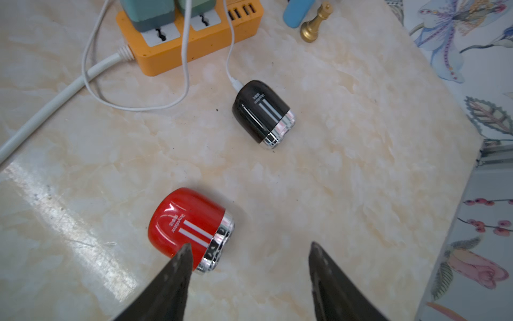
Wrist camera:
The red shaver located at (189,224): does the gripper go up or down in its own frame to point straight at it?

down

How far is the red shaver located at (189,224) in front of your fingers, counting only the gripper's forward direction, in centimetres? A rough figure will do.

5 cm

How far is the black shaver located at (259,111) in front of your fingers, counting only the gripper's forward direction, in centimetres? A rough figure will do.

13 cm

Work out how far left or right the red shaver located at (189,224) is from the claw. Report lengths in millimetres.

left: 54 mm

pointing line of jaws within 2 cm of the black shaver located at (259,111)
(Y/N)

N

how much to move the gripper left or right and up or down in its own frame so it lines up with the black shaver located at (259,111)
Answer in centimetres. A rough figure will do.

right: 1 cm, up: 4 cm

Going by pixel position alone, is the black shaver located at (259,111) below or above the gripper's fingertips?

above

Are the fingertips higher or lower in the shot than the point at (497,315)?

higher

